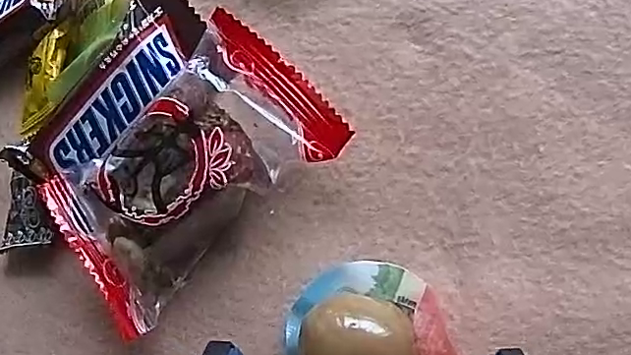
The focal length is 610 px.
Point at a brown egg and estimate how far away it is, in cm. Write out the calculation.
Location: (356, 341)
Opposite edges: (300, 348), (418, 348)
Size in pixels = 418 - 300 = 118 px
Actual size: about 2.7 cm
Depth = focal length * actual size / size in pixels = 610 * 2.7 / 118 = 14.0 cm
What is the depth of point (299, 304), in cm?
15.4
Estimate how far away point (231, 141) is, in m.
0.150
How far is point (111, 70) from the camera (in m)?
0.163
